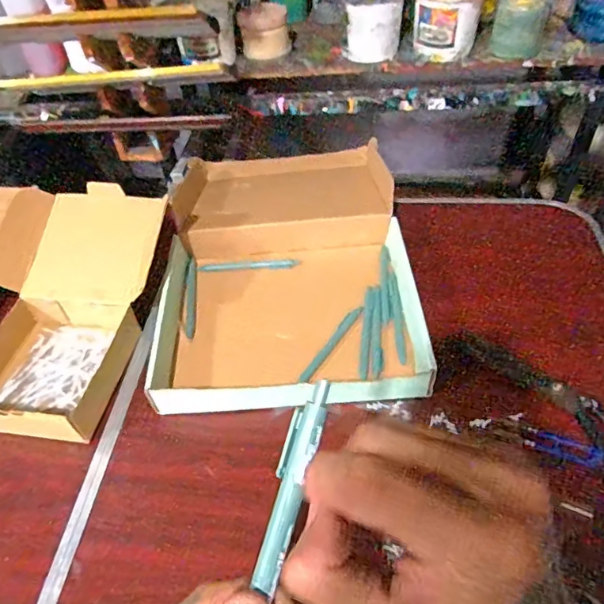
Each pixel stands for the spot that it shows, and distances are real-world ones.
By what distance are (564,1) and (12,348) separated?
0.965 meters

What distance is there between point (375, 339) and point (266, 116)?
489mm

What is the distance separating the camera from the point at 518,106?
0.821 meters

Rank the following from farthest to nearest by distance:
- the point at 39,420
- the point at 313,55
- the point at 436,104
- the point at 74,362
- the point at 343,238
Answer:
the point at 313,55, the point at 436,104, the point at 343,238, the point at 74,362, the point at 39,420

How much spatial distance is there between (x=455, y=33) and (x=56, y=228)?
2.317 feet

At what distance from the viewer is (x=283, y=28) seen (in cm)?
89.2

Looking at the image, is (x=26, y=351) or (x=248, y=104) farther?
(x=248, y=104)

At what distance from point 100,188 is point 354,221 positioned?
349 mm

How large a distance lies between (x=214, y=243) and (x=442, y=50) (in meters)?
0.539

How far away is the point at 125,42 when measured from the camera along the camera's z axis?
734 mm

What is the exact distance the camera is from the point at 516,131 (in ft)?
2.807

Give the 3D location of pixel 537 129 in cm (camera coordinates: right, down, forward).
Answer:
(39.8, -29.3, 85.2)

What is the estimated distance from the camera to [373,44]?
0.859 metres

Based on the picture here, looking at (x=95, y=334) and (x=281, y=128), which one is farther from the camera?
(x=281, y=128)

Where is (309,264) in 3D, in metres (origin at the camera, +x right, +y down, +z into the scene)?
(0.010, -0.053, 0.711)

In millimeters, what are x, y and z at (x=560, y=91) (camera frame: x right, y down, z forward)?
(413, -337, 803)

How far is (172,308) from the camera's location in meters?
0.639

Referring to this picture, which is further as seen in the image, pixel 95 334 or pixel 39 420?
pixel 95 334

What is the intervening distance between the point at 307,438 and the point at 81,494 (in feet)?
1.288

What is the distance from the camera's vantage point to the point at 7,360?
60.0cm

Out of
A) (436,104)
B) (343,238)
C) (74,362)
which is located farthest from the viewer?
(436,104)

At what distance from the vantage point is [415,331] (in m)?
0.566

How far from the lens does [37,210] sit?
2.116 feet
